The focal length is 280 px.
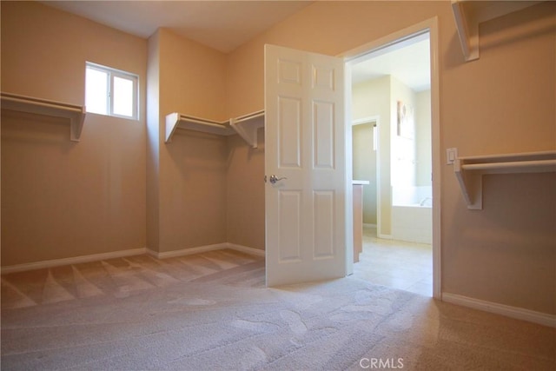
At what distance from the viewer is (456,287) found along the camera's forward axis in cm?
201

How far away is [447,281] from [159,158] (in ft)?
10.5

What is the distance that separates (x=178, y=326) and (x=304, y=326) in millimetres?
765

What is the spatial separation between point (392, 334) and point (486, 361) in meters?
0.43

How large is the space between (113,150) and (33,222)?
1.09 m

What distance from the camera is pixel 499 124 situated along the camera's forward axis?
1.85 metres

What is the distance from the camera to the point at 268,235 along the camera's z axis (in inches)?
94.9

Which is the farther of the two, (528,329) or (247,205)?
(247,205)

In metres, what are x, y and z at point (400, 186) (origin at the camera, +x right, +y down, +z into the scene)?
(2.23, 0.02, 5.05)

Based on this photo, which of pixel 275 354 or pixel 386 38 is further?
pixel 386 38

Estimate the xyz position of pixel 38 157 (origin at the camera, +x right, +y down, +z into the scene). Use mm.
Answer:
(-2496, -290, 2908)

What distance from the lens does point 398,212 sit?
4.53 m

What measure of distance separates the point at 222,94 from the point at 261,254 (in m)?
2.35

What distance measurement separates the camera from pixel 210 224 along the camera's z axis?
12.7ft

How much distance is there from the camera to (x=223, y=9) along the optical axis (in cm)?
307

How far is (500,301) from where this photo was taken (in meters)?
1.83

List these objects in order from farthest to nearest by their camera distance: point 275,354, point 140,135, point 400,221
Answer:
point 400,221, point 140,135, point 275,354

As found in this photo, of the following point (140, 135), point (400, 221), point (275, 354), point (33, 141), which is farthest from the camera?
point (400, 221)

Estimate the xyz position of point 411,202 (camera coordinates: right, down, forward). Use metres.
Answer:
(2.55, 0.33, 5.34)

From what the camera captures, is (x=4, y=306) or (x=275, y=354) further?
(x=4, y=306)

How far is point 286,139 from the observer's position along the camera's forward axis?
97.3 inches

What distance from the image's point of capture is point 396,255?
3494mm

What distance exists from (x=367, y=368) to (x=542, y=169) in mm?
1564
